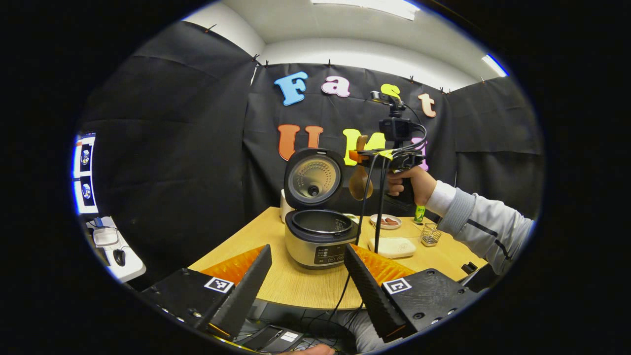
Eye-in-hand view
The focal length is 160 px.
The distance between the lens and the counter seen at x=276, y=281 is 33 cm.
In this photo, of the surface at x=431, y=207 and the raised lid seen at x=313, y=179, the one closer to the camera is the surface at x=431, y=207.
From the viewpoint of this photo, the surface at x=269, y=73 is 97 cm away.
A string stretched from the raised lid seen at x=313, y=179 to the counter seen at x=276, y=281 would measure 41 cm.
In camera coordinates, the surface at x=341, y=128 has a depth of 102 cm.
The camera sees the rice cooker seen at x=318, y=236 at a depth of 39 cm.
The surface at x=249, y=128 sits 99 cm from the camera.
